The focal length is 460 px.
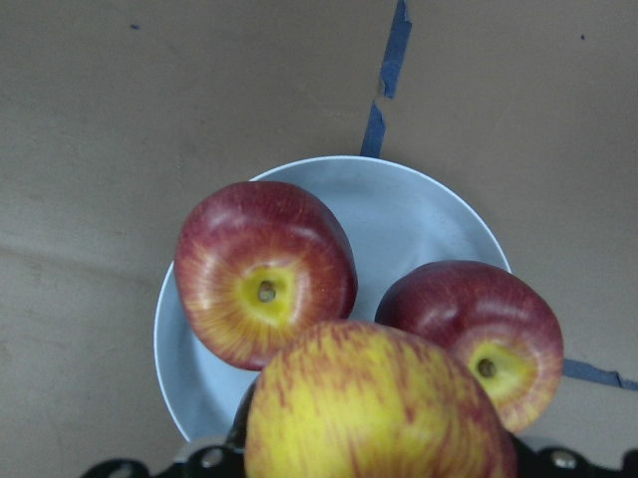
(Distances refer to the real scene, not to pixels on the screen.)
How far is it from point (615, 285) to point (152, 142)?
0.26 metres

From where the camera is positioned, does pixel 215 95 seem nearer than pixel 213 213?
No

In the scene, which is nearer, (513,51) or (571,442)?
(513,51)

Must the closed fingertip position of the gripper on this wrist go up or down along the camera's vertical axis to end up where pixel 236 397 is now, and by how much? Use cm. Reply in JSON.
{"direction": "down", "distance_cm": 2.5}

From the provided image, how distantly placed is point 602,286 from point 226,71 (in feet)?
0.77

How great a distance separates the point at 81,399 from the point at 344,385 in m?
0.20

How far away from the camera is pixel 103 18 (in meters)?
0.22

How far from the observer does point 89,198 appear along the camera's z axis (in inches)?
9.21

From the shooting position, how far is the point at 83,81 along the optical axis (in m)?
0.23

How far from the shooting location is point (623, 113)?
24.7 cm

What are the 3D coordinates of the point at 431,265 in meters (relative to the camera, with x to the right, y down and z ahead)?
(0.051, 0.012, 0.214)

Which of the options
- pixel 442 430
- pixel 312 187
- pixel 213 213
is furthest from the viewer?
pixel 312 187

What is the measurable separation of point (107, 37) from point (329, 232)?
15.1 centimetres

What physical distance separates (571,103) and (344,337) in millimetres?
201

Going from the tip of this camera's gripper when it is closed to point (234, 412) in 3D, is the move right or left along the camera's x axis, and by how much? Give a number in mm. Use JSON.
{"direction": "left", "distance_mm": 37}

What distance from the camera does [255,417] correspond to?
4.60 inches

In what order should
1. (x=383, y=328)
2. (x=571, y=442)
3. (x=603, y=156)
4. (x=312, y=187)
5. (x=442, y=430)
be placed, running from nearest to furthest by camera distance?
1. (x=442, y=430)
2. (x=383, y=328)
3. (x=312, y=187)
4. (x=603, y=156)
5. (x=571, y=442)

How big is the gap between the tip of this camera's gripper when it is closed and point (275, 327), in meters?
0.04

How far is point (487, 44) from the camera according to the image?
237mm

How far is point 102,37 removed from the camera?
22.4 cm

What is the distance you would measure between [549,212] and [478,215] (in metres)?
0.05

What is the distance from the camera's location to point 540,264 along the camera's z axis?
255 millimetres

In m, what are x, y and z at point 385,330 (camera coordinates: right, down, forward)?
(0.018, 0.025, 0.129)

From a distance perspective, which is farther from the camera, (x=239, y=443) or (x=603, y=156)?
(x=603, y=156)

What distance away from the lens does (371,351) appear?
11.8 centimetres

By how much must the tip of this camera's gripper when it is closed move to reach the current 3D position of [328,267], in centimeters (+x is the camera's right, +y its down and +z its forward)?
(-0.9, -4.8, 1.5)

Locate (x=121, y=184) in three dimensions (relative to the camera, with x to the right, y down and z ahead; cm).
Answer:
(-10.1, -2.8, 23.4)
